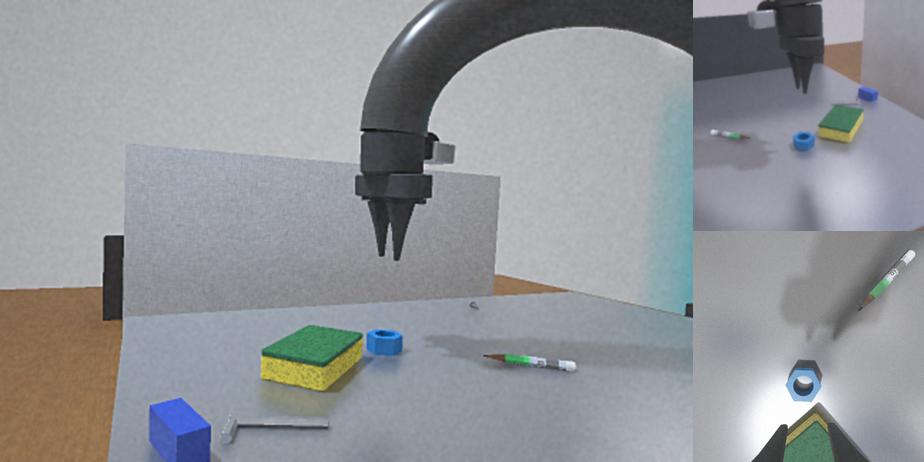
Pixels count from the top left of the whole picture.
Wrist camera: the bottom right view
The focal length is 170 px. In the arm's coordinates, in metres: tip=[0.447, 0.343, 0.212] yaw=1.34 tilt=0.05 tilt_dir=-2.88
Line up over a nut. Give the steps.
Nut: pixel (802, 394)
Spot straight below the gripper: (808, 385)
Gap right in the picture ≈ -0.009 m
Gap up in the picture ≈ -0.007 m
Picture right, in the arm's axes = (cos(yaw), sin(yaw)) = (cos(1.34), sin(1.34)) = (0.229, 0.973)
Picture up, in the arm's axes = (-sin(yaw), cos(yaw)) = (-0.973, 0.229)
Move = gap right × picture right + gap up × picture up = -0.009 × (0.229, 0.973) + (-0.007) × (-0.973, 0.229) = (0.005, -0.010) m
Target = tip + move = (0.447, 0.343) + (0.005, -0.010) = (0.452, 0.333) m
Distance to move = √(0.005² + (-0.010)²) = 0.011 m
Already lined up (within 0.02 m)? 0.011 < 0.02, so yes
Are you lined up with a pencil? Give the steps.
Pencil: pixel (889, 277)
Spot straight below the gripper: (808, 385)
Gap right in the picture ≈ 0.104 m
Gap up in the picture ≈ 0.136 m
Picture right, in the arm's axes = (cos(yaw), sin(yaw)) = (cos(1.34), sin(1.34)) = (0.229, 0.973)
Picture up, in the arm's axes = (-sin(yaw), cos(yaw)) = (-0.973, 0.229)
Move = gap right × picture right + gap up × picture up = 0.104 × (0.229, 0.973) + 0.136 × (-0.973, 0.229) = (-0.109, 0.132) m
Target = tip + move = (0.447, 0.343) + (-0.109, 0.132) = (0.338, 0.475) m
Distance to move = √((-0.109)² + 0.132²) = 0.171 m
Lined up (within 0.02 m)? 0.171 ≥ 0.02, so no
